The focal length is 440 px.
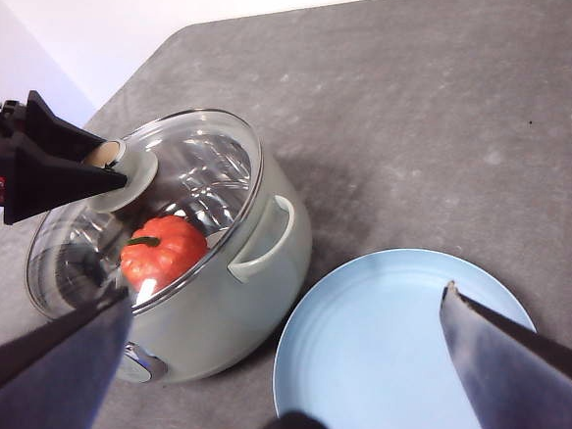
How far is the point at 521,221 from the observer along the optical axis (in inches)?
14.97

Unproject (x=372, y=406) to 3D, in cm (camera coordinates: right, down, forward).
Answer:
(6.6, 14.7, 33.8)

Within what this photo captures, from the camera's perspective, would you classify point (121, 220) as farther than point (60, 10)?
No

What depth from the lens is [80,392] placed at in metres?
0.098

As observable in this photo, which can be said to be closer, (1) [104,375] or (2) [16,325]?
(1) [104,375]

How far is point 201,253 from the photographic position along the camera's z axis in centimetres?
41.0

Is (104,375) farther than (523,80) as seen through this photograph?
No

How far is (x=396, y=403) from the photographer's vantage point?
13.06 inches

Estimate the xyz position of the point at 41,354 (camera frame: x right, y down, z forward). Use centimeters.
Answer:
(-4.8, 2.7, 8.7)

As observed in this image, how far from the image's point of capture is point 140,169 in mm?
379

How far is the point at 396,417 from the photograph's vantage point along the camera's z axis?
0.325m

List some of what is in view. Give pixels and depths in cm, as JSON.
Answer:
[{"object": "blue plate", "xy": [399, 357], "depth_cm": 35.2}, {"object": "steamer", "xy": [211, 273], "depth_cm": 32.0}, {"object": "pumpkin", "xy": [163, 253], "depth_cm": 39.3}]

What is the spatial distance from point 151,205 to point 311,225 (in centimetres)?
17.2

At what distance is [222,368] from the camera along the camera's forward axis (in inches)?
14.97

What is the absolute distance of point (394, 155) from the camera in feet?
1.604

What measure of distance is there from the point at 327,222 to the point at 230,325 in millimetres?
167

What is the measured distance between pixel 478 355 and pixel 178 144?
15.94 inches

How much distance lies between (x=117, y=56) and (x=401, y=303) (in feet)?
3.656
